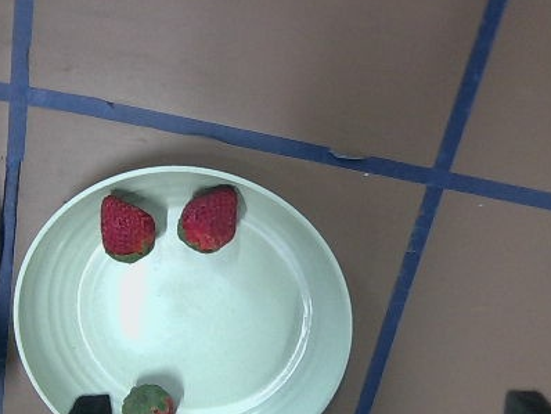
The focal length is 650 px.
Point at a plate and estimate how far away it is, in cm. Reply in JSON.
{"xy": [319, 334], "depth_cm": 38.6}
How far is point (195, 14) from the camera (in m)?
0.338
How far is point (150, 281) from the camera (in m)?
0.385
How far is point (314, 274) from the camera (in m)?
0.372
